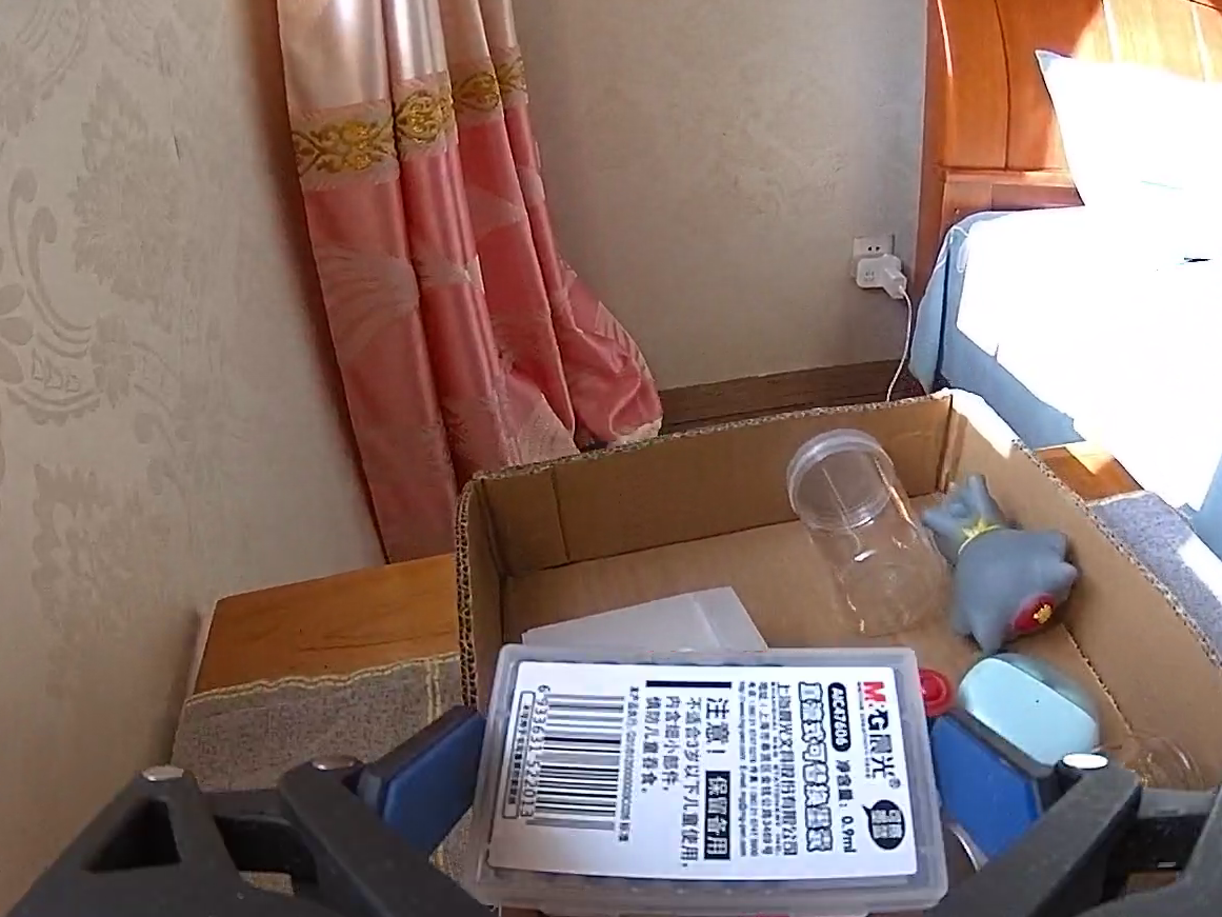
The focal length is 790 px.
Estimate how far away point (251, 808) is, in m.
0.081
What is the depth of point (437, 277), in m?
0.713
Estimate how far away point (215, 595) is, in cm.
41.2
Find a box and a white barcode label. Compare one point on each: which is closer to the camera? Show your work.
Box: pixel (688, 512), depth ~ 38.1 cm
White barcode label: pixel (659, 773), depth ~ 13.2 cm
Compare the depths: 13.2 < 38.1
Answer: white barcode label
